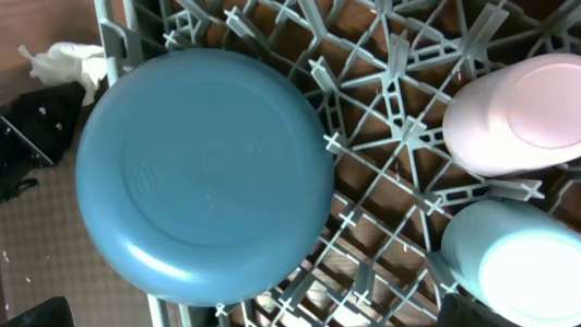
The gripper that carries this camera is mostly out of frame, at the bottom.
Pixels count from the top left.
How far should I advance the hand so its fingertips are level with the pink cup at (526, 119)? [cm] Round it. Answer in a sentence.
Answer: The forward offset of the pink cup at (526, 119) from the gripper's fingertips along the gripper's axis is 12 cm.
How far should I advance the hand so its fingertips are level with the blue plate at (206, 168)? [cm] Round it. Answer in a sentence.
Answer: The forward offset of the blue plate at (206, 168) from the gripper's fingertips along the gripper's axis is 15 cm.
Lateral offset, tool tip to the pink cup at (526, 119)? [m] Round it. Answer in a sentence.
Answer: Seen from the wrist camera, the pink cup at (526, 119) is offset from the fingertips by 0.14 m to the right.
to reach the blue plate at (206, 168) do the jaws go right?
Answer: no
